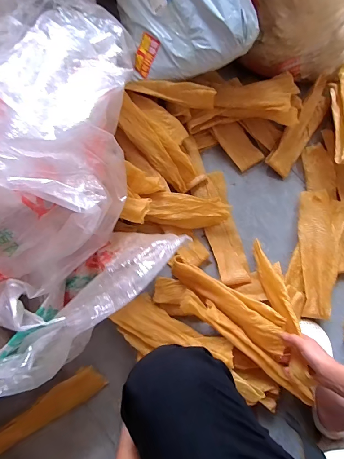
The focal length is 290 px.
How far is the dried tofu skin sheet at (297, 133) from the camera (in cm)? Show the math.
Edge pixels: (327, 80), (270, 167)
Actual size: about 28.0 cm
Size in the image = sqrt((327 - 270)^2 + (167 - 80)^2) = 104 px
Depth = focal length * actual size / size in the image = 290 * 28.0 / 104 = 78.1 cm
